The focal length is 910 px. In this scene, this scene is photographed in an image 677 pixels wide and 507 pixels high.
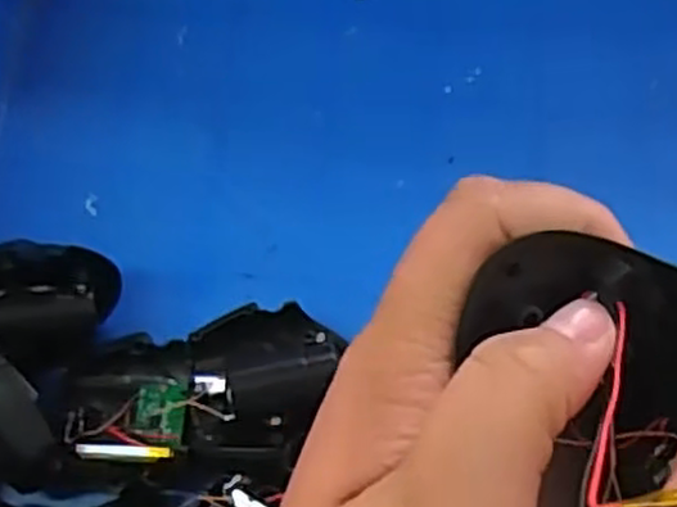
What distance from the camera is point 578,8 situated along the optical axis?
0.38m

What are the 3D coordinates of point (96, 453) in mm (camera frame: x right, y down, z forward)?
(-78, 65, 300)

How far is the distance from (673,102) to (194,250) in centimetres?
20.3

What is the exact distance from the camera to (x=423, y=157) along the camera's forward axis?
36.5 centimetres

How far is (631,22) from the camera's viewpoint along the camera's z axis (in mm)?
376

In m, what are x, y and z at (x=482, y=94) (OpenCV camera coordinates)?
(0.060, -0.066, 0.374)

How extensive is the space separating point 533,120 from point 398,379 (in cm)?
23.1

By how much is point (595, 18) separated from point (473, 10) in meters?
0.05

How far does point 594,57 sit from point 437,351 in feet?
0.82

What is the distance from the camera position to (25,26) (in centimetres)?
38.7

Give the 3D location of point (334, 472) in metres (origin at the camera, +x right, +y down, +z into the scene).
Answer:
(0.000, 0.037, 0.155)

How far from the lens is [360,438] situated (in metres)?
0.16

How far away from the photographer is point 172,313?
34.9cm

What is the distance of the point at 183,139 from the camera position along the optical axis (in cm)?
37.7

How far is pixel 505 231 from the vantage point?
168 millimetres

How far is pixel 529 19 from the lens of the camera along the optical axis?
0.38 metres

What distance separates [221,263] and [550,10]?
6.88 inches
